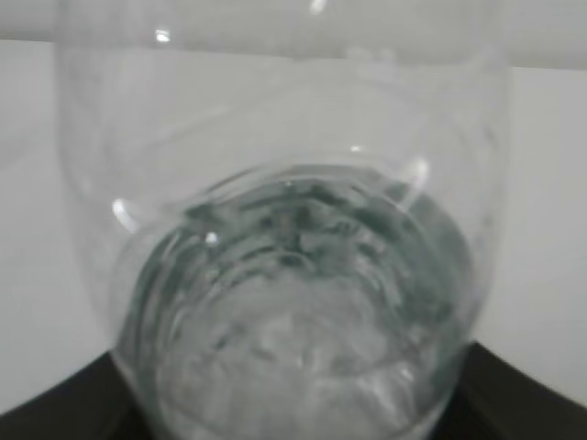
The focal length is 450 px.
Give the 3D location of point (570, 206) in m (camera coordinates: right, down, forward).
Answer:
(0.127, 0.001, 0.210)

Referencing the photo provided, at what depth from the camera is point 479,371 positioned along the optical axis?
75mm

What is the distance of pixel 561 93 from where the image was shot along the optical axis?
29.5 cm

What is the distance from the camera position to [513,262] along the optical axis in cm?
18.8

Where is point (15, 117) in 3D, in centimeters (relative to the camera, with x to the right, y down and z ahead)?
(-25.1, -7.7, 40.6)

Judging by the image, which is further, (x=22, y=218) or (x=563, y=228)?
(x=22, y=218)

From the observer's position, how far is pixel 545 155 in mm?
244

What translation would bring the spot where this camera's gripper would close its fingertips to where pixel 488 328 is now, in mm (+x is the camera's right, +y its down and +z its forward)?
(71, 20, 44)

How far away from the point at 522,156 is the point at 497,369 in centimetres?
20.0

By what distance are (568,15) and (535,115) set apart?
0.092 m

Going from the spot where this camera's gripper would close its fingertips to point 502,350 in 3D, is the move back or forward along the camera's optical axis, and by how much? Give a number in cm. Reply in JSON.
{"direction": "forward", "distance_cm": 3.6}

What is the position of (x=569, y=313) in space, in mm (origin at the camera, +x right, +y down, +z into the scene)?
(99, 40, 165)

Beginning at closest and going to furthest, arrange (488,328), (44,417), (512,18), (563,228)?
(44,417), (488,328), (563,228), (512,18)

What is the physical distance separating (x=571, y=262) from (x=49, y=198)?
28.4 cm

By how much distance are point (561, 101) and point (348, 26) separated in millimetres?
191

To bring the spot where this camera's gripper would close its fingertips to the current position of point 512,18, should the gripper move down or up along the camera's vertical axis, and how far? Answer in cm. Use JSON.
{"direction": "up", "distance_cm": 16.1}

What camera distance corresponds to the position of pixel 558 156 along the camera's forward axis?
0.242 metres

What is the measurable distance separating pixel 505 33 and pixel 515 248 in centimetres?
21.8

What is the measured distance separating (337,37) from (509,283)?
299mm

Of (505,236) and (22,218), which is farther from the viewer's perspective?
(22,218)

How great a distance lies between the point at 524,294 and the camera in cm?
17.4

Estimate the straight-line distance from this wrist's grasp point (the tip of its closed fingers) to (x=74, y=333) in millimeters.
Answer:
120

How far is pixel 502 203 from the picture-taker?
0.726 ft

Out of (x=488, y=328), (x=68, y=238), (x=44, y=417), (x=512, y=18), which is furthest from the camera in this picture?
(x=512, y=18)

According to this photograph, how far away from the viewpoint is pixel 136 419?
0.225 feet

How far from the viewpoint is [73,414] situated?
64mm

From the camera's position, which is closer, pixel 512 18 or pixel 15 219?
pixel 15 219
